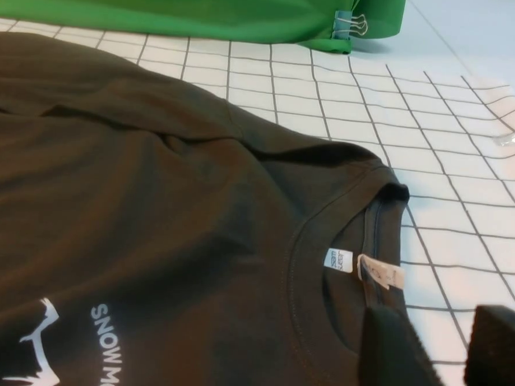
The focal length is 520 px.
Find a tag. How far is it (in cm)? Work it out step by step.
Location: (339, 258)
Edges: (325, 257), (353, 263)
Apparent size = √((353 − 325)² + (263 − 257)²) = 29 px
Physical size ≈ 1.8 cm
Depth = focal length × physical size / apparent size = 520 × 1.8 / 29 = 32.3 cm
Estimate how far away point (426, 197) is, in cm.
41.5
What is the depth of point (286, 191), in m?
0.392
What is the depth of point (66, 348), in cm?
25.5
